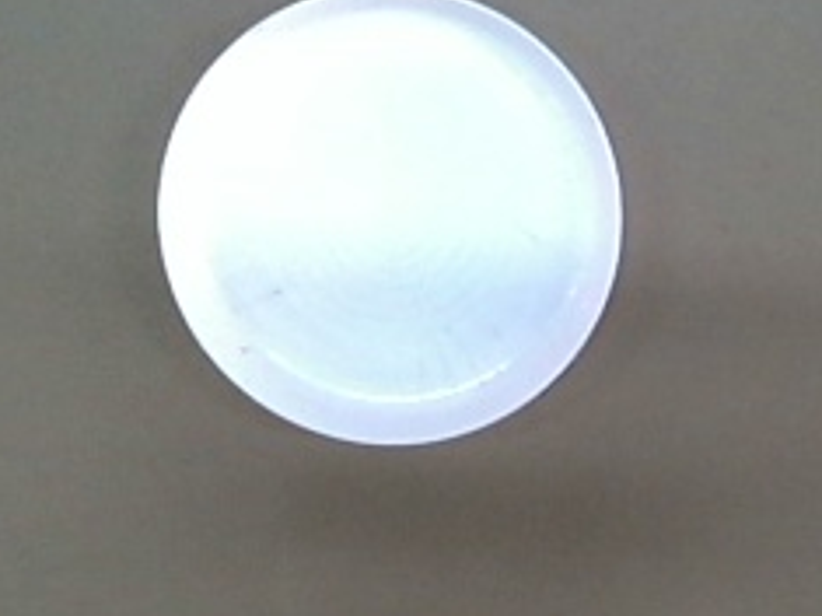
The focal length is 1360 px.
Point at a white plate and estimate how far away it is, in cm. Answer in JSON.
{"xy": [390, 180], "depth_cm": 54.6}
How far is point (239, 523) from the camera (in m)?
0.58
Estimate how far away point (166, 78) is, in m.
0.54
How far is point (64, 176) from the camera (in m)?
0.55
